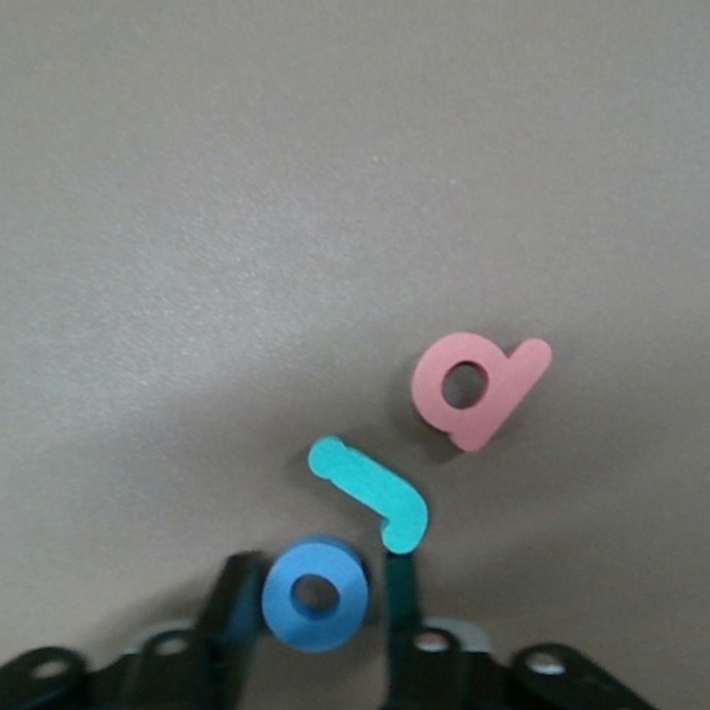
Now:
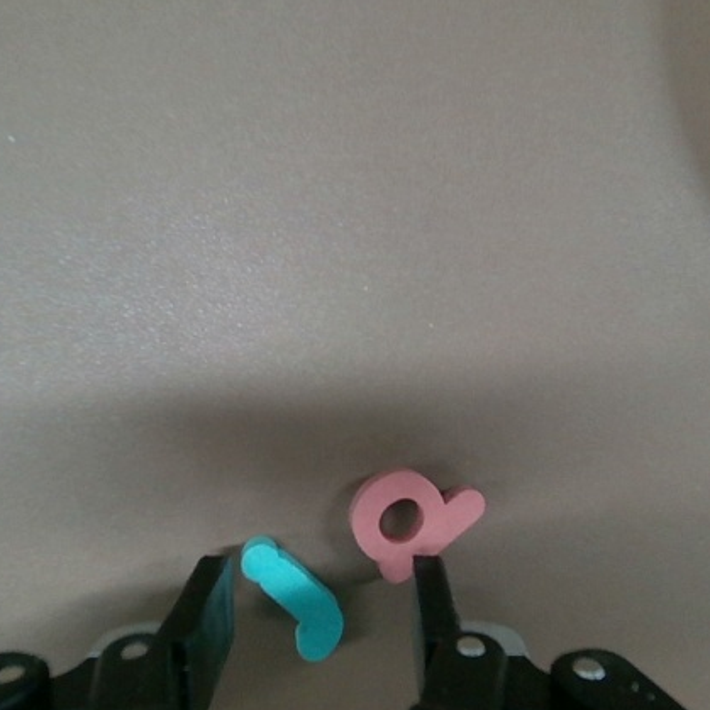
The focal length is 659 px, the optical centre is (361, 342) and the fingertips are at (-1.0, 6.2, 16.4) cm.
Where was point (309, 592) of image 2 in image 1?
[387, 484]
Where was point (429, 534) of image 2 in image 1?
[497, 394]
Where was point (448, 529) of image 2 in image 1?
[516, 385]
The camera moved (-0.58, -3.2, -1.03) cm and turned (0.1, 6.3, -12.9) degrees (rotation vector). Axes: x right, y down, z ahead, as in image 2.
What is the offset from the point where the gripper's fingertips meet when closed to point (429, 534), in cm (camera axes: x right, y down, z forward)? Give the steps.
Match in image 1: (497, 394)
Lens distortion: small
Corrected for the turn = (497, 394) rotated by (-0.1, -6.3, 12.9) degrees = (409, 415)
Disparity in y = 415 − 534 = -119 px
Pixels from centre = 415 − 342 = 73 px
Depth = (focal length × move down − pixels from centre × move ahead) ÷ disparity = (659 × (-3.2) − 73 × (-1.03)) ÷ (-119) = (-2108.8 − (-75.19)) ÷ (-119) = -2033.61 ÷ (-119) = 17.1 cm
Right of the camera = (x − centre x) × depth ÷ focal length = (429 − 361) × 17.1 ÷ 659 = 1.8 cm
Down from the camera = (y − centre y) × depth ÷ focal length = (534 − 342) × 17.1 ÷ 659 = 5.0 cm
From the fingertips = (right, down, depth) − fingertips = (1.8, 5.0, 17.1) − (-1.0, 6.2, 16.4) = (2.8, -1.2, 0.7) cm
Between the fingers? maybe
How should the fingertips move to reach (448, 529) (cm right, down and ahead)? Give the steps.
Match in image 1: (516, 385)
Lens distortion: small
Corrected for the turn = (516, 385) rotated by (-0.1, -6.3, 12.9) degrees = (428, 410)
Disparity in y = 410 − 529 = -119 px
Pixels from centre = 410 − 342 = 68 px
Depth = (focal length × move down − pixels from centre × move ahead) ÷ disparity = (659 × (-3.2) − 68 × (-1.03)) ÷ (-119) = (-2108.8 − (-70.04)) ÷ (-119) = -2038.76 ÷ (-119) = 17.1 cm
Right of the camera = (x − centre x) × depth ÷ focal length = (448 − 361) × 17.1 ÷ 659 = 2.3 cm
Down from the camera = (y − centre y) × depth ÷ focal length = (529 − 342) × 17.1 ÷ 659 = 4.9 cm
From the fingertips = (right, down, depth) − fingertips = (2.3, 4.9, 17.1) − (-1.0, 6.2, 16.4) = (3.3, -1.3, 0.7) cm
Between the fingers? maybe
